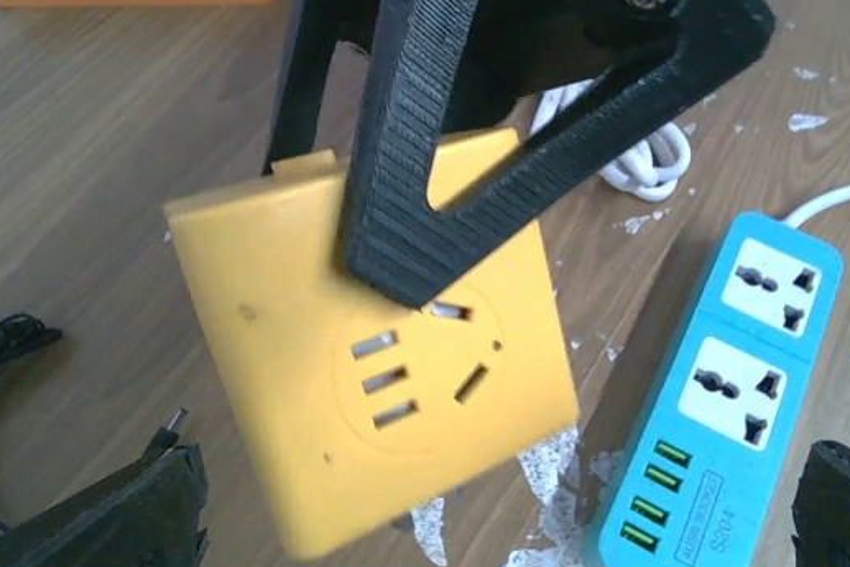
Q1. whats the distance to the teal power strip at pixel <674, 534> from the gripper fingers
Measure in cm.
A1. approx 14.9 centimeters

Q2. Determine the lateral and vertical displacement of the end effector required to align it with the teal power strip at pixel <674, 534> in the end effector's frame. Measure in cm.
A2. right 6.1 centimeters, down 10.7 centimeters

